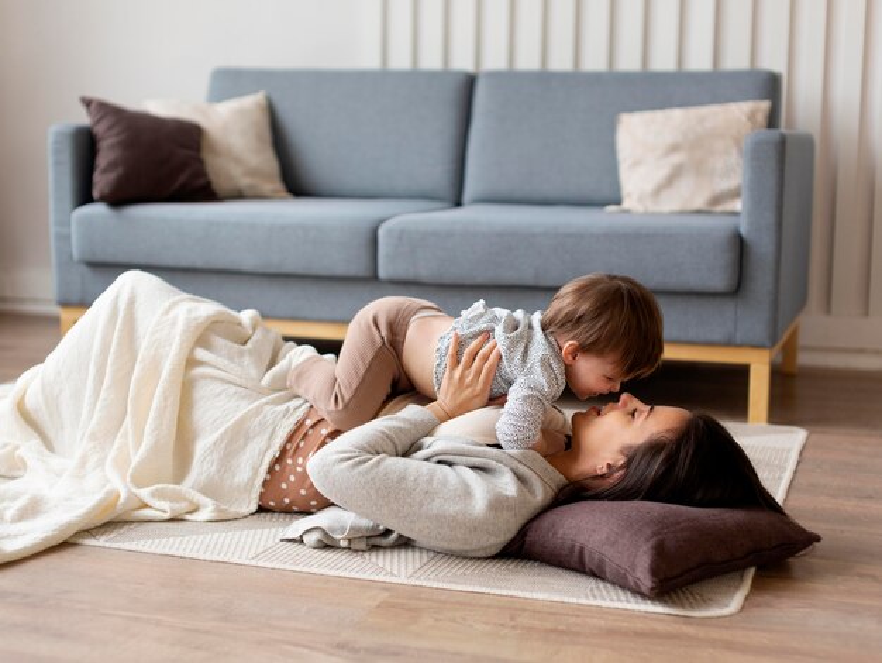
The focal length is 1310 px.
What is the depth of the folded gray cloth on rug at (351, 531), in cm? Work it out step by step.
Edge pixels: (282, 533), (407, 540)
Physical span ≈ 21.3 cm
Span in pixels = √((407 - 282)² + (540 - 533)²) = 125 px
Depth = focal length · physical span / span in pixels = 1310 · 21.3 / 125 = 223.2 cm
